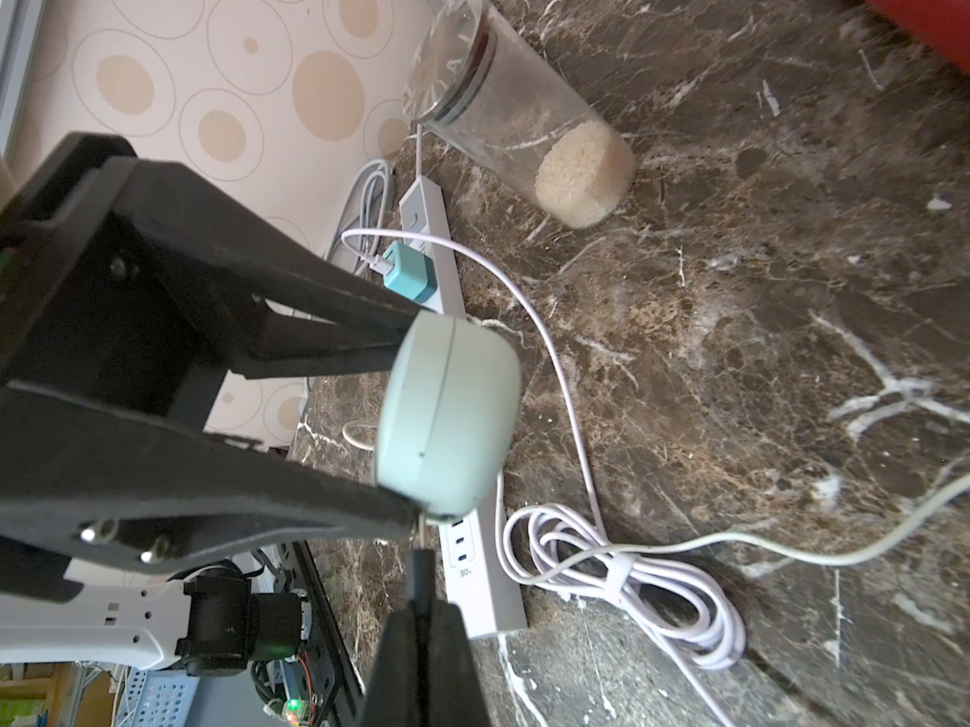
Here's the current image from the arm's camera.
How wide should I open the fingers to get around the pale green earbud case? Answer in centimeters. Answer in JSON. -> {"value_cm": 2.6}
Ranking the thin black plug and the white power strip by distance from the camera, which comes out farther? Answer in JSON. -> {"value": "white power strip"}
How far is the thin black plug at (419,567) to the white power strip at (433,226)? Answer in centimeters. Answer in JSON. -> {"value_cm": 42.3}
